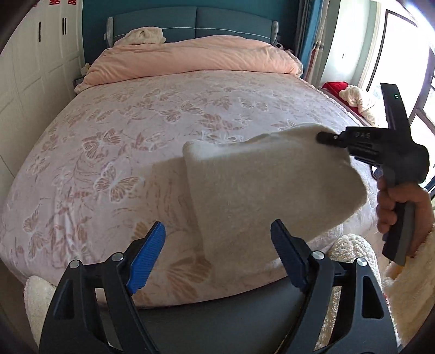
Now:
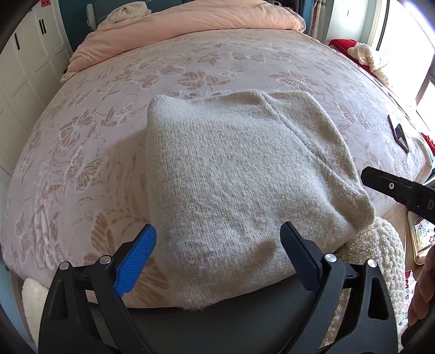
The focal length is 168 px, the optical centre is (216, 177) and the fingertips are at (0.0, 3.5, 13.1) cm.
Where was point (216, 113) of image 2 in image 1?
[239, 153]
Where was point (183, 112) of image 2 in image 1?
[214, 153]
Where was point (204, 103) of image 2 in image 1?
[228, 146]
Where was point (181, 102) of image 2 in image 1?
[211, 145]
